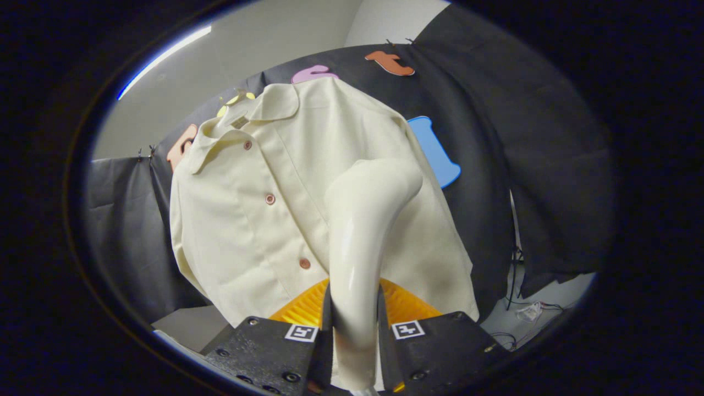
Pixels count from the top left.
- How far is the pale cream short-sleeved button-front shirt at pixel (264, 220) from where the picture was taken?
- Maybe 193 millimeters.
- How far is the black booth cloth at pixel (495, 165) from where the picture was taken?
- Maybe 528 millimeters.
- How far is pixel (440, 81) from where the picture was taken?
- Maybe 515 millimeters.
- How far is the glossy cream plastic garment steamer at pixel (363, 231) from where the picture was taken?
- Maybe 114 millimeters.
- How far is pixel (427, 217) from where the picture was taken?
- Maybe 205 millimeters.
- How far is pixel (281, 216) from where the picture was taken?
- Maybe 194 millimeters.
